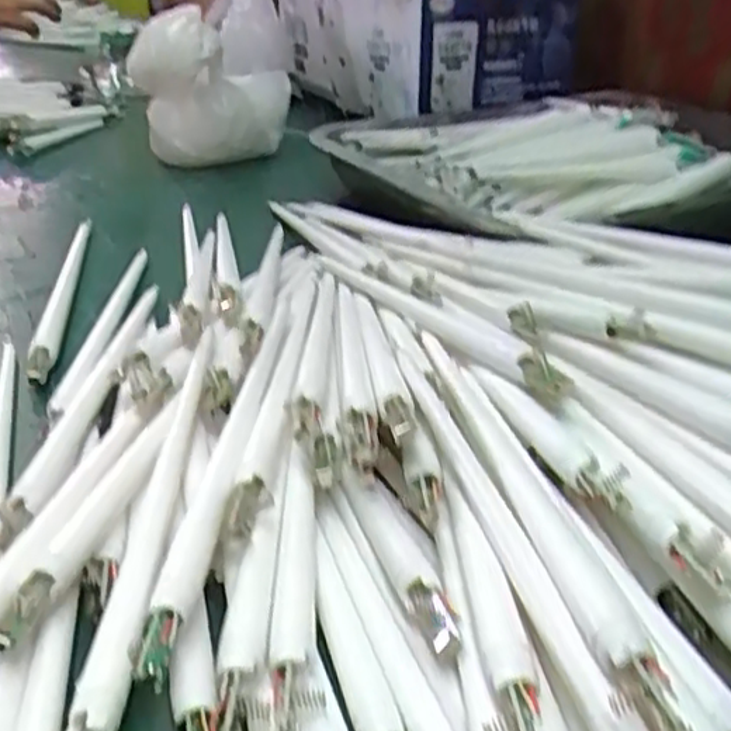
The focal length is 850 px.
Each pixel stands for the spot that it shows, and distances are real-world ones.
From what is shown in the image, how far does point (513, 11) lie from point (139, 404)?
53.3 centimetres

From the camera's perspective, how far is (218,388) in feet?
1.056

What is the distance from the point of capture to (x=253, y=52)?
2.828 feet

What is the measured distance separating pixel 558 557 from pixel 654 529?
2.6cm

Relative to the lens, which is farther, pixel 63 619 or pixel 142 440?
pixel 142 440

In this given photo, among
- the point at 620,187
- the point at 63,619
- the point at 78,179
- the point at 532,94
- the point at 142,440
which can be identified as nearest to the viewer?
the point at 63,619

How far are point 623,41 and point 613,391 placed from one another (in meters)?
0.654

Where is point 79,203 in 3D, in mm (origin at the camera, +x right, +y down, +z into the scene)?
(-201, -114, 600)

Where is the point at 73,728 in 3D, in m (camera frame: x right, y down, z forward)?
(-0.068, 0.084, 0.199)

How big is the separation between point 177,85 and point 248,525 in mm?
508

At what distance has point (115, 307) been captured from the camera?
0.408 m

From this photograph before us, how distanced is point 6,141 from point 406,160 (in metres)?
0.358

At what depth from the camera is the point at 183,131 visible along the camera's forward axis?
68.8 centimetres

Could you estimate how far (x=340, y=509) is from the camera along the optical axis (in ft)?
0.879

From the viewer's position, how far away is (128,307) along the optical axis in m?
0.409

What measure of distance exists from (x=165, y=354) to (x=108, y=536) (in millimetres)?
95

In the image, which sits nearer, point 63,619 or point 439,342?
point 63,619

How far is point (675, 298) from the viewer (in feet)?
1.008

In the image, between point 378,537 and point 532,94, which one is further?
point 532,94

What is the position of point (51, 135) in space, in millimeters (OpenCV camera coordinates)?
(-265, -194, 718)

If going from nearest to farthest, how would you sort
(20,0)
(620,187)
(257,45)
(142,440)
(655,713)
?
(655,713)
(142,440)
(620,187)
(257,45)
(20,0)

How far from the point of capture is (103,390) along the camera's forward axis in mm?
329

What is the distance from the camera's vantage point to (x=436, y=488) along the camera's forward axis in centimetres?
26.1
